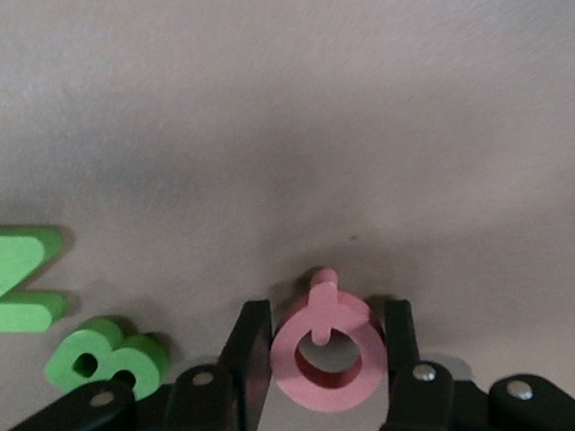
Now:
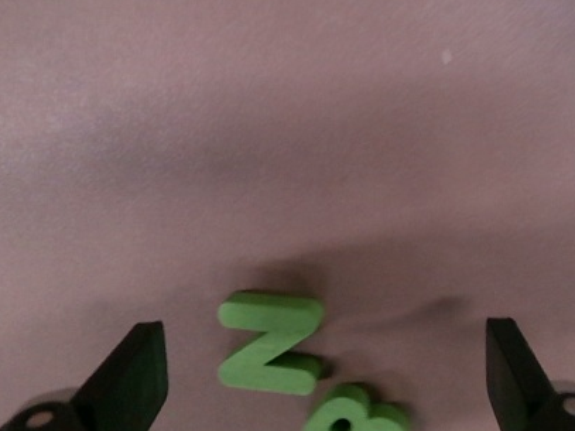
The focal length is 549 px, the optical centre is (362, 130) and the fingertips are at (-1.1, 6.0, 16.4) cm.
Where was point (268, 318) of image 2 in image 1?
out of view
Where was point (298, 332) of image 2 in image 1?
[25, 263]
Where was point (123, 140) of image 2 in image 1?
out of view
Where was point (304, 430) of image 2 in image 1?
[46, 371]
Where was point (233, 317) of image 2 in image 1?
out of view
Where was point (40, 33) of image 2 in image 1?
out of view
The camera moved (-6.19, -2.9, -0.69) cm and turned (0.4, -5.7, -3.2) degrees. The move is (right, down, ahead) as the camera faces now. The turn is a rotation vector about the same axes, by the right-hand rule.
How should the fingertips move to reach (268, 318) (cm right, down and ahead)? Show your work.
In image 1: out of view, so can't triangulate
Depth by eye ≈ 17.0 cm
Right of the camera = (x − centre x) × depth / focal length = (268 − 362) × 17.0 / 549 = -2.9 cm
Down from the camera = (y − centre y) × depth / focal length = (318 − 130) × 17.0 / 549 = 5.8 cm
From the fingertips = (right, down, depth) − fingertips = (-2.9, 5.8, 17.0) − (-1.1, 6.0, 16.4) = (-1.8, -0.2, 0.6) cm
Between the fingers? maybe
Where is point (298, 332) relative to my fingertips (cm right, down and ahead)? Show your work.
In image 1: (25, 263)
Lens distortion: small
Without the rotation = (25, 263) rotated by (-0.4, 5.7, 3.2) degrees = (89, 243)
Disparity in x = 89 − 298 = -209 px
Pixels from centre = 89 − 362 = -273 px
Depth = (focal length × move right − pixels from centre × move ahead) / disparity = (549 × (-6.19) − (-273) × (-0.69)) / (-209) = (-3398.31 − 188.37) / (-209) = -3586.68 / (-209) = 17.2 cm
Right of the camera = (x − centre x) × depth / focal length = (298 − 362) × 17.2 / 549 = -2.0 cm
Down from the camera = (y − centre y) × depth / focal length = (332 − 130) × 17.2 / 549 = 6.3 cm
From the fingertips = (right, down, depth) − fingertips = (-2.0, 6.3, 17.2) − (-1.1, 6.0, 16.4) = (-0.9, 0.3, 0.8) cm
Between the fingers? maybe
